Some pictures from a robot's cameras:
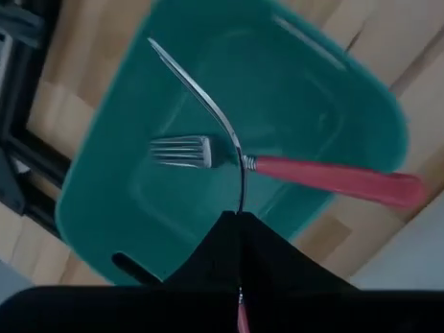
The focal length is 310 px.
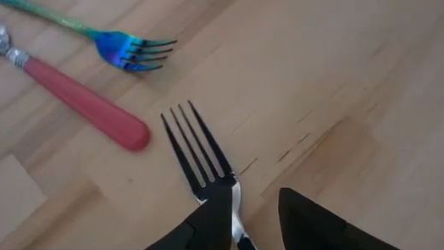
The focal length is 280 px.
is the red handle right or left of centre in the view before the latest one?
right
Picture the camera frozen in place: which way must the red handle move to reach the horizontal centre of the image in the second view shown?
right
